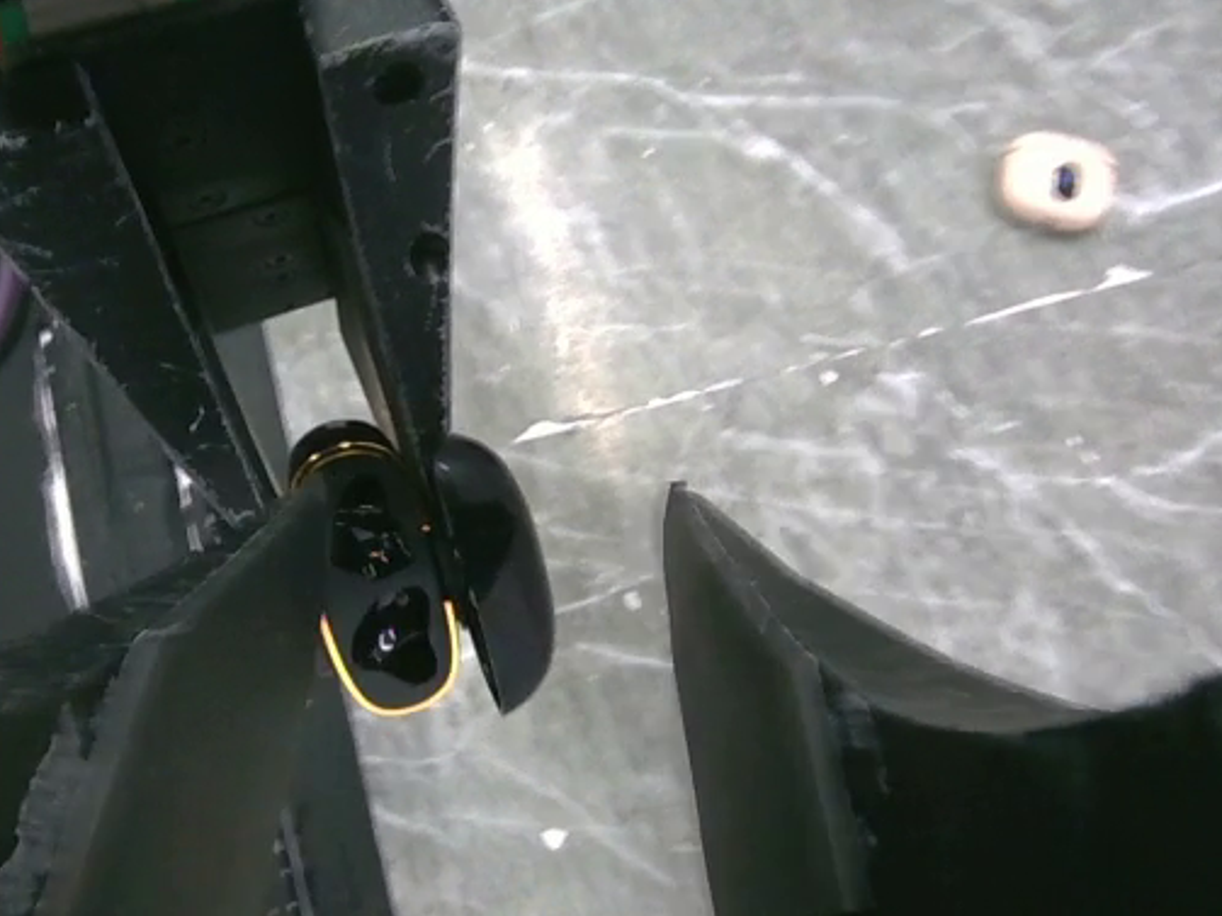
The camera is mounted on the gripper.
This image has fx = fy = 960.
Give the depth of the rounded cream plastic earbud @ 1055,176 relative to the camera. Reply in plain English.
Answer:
The range from the camera to the rounded cream plastic earbud @ 1055,176 is 46.0 cm.
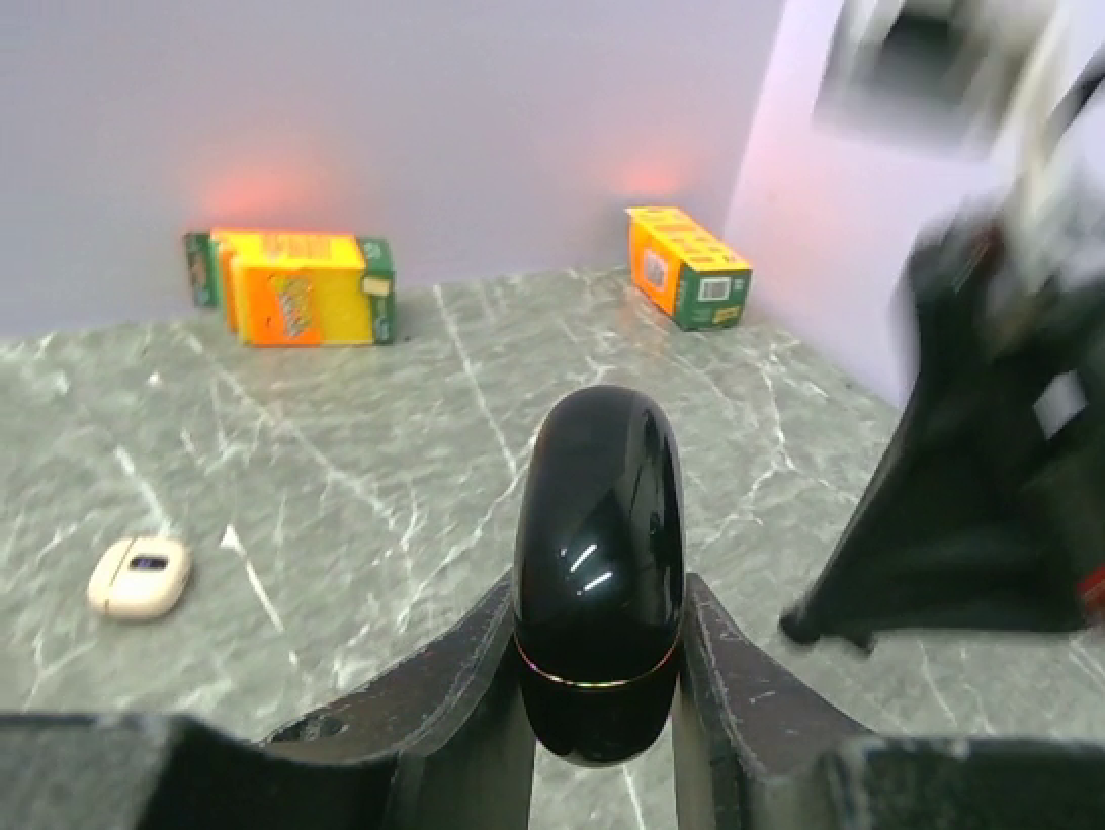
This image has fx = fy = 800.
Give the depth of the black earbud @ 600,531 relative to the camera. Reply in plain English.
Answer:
The range from the camera to the black earbud @ 600,531 is 10.4 cm.
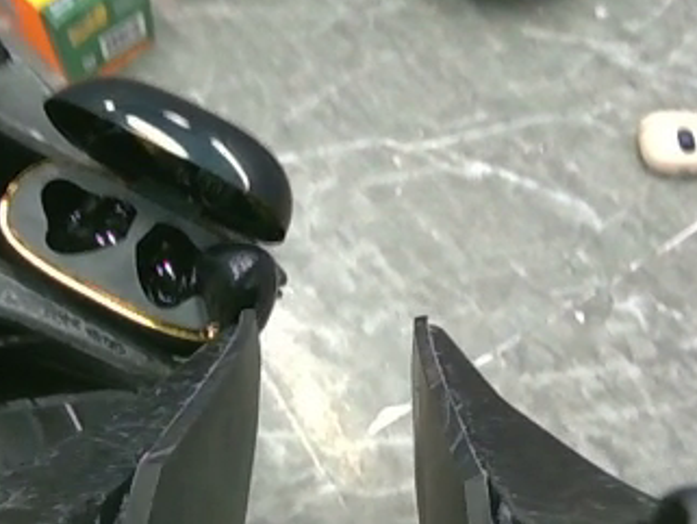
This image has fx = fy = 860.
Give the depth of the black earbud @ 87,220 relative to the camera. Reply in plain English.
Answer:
The range from the camera to the black earbud @ 87,220 is 16.9 cm.
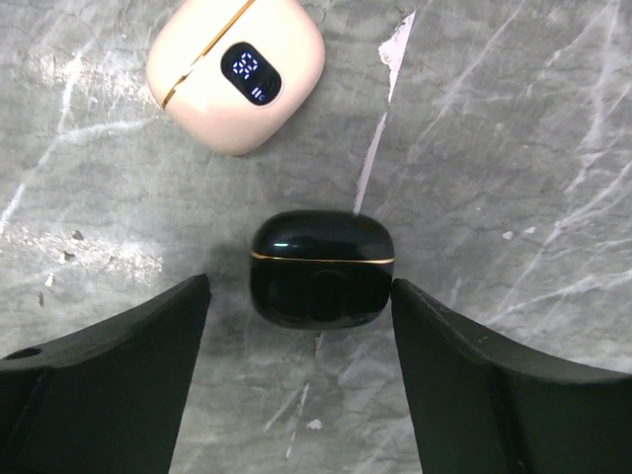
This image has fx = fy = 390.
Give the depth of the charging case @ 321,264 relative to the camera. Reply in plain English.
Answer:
The range from the camera to the charging case @ 321,264 is 13.3 cm.
